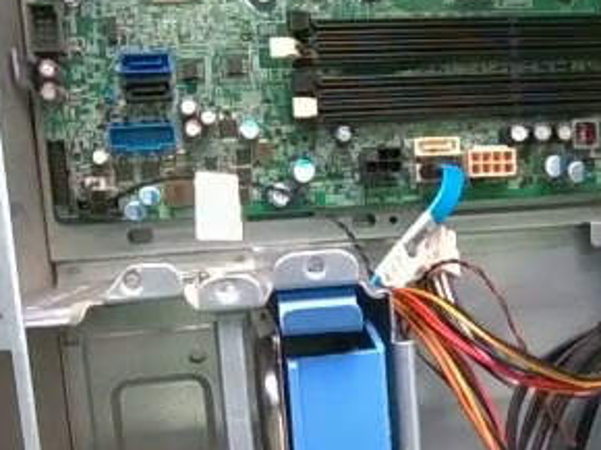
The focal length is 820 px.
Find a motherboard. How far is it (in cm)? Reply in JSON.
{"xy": [320, 11], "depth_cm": 30.1}
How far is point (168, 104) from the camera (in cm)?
29.4
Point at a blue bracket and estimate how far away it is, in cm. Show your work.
Location: (338, 395)
Edges: (287, 388), (386, 377)
Apparent size = sqrt((386 - 287)**2 + (388 - 377)**2) = 100 px
Actual size ~ 2.1 cm
Depth = focal length * actual size / apparent size = 820 * 2.1 / 100 = 17.2 cm
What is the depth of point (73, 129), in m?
0.29
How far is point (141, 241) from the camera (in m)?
0.31
